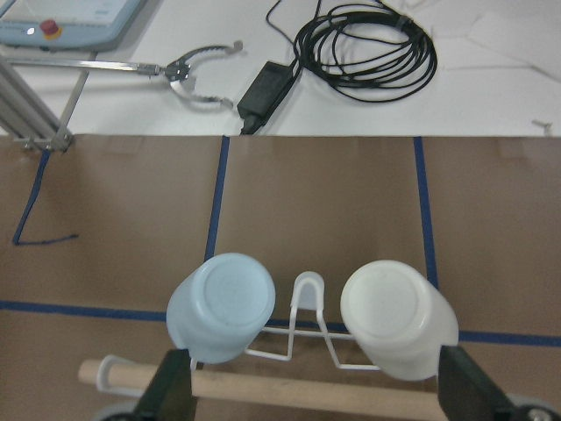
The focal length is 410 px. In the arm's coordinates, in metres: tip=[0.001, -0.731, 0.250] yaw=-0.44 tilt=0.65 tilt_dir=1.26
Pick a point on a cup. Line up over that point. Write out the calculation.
Cup: pixel (221, 307)
Where the gripper would land: (320, 387)
Gap right in the image ≈ -0.062 m
Gap up in the image ≈ 0.052 m
Image right, in the arm's axes = (cos(yaw), sin(yaw)) = (cos(-0.44), sin(-0.44)) = (0.905, -0.426)
Image up, in the arm's axes = (-sin(yaw), cos(yaw)) = (0.426, 0.905)
Move = gap right · image right + gap up · image up = -0.062 · (0.905, -0.426) + 0.052 · (0.426, 0.905) = (-0.034, 0.073) m
Target = tip + move = (0.001, -0.731) + (-0.034, 0.073) = (-0.033, -0.658) m
Distance to move = √((-0.034)² + 0.073²) = 0.081 m
Lined up to begin with (within 0.02 m)? 0.081 ≥ 0.02, so no
